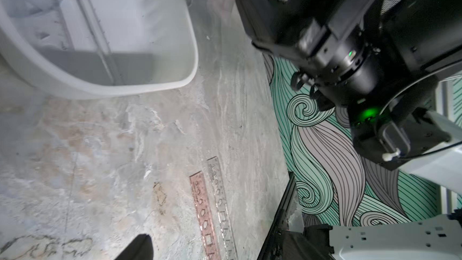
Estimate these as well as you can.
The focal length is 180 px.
depth from camera for the ruler located at [214, 165]
[1] 0.322 meters
[2] 0.192 meters
[3] 0.114 meters
1
For the ruler located at [214, 165], what's the left/right correction for the gripper? Report lengths in metres.
left 0.008 meters
